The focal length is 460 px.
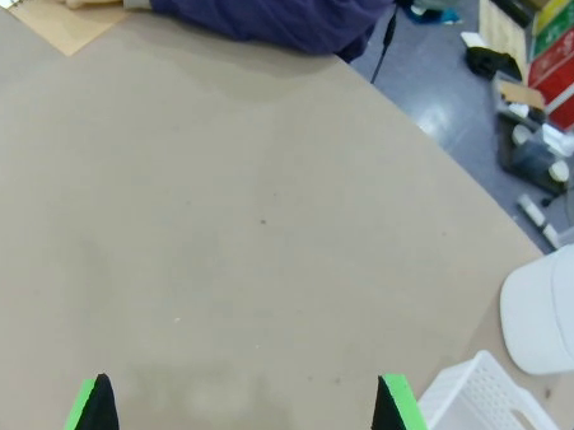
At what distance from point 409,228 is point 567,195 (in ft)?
5.777

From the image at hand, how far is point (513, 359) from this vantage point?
1.557 ft

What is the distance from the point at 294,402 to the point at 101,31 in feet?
1.554

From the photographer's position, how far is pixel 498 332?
1.584 ft

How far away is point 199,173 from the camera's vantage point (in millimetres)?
464

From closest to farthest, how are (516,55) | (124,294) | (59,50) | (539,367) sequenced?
(124,294), (539,367), (59,50), (516,55)

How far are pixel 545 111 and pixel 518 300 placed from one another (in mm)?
1799

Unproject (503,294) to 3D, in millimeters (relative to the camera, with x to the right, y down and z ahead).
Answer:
(251, 86, 489)

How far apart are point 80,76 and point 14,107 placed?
8.3 centimetres

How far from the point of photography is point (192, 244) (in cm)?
43.6

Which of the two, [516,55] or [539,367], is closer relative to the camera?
[539,367]

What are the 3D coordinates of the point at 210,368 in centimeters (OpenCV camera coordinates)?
(-6.8, 13.8, 39.7)

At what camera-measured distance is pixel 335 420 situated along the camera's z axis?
0.406m

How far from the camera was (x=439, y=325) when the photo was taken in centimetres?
46.8

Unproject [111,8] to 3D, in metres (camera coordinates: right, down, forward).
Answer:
(-0.216, -0.268, 0.520)

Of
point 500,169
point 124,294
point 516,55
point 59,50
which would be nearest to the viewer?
point 124,294

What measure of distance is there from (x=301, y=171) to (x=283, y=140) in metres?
0.040

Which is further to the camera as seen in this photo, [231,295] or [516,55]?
[516,55]

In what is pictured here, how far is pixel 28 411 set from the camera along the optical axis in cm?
34.1

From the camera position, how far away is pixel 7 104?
1.450 ft

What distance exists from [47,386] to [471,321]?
0.440 meters

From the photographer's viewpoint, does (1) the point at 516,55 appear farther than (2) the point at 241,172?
Yes

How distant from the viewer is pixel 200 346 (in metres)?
0.402
